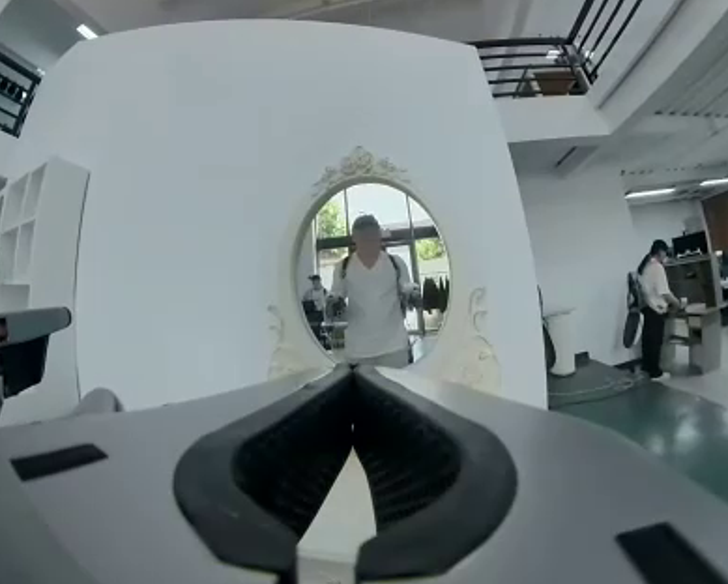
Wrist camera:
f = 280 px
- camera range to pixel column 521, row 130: 219 cm.
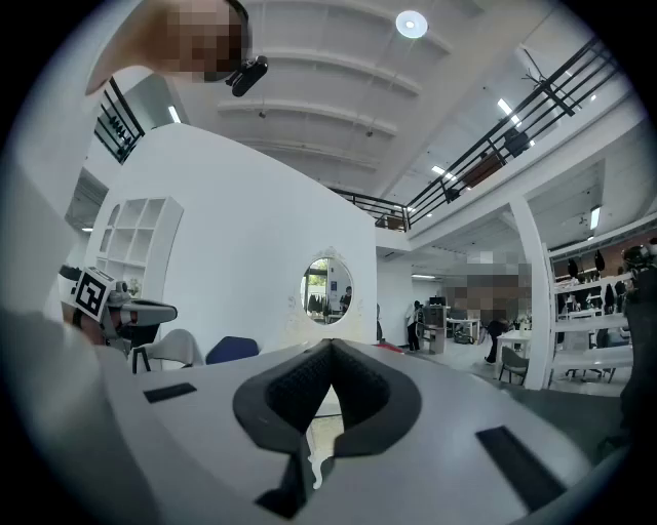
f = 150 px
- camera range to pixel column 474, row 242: 314 cm.
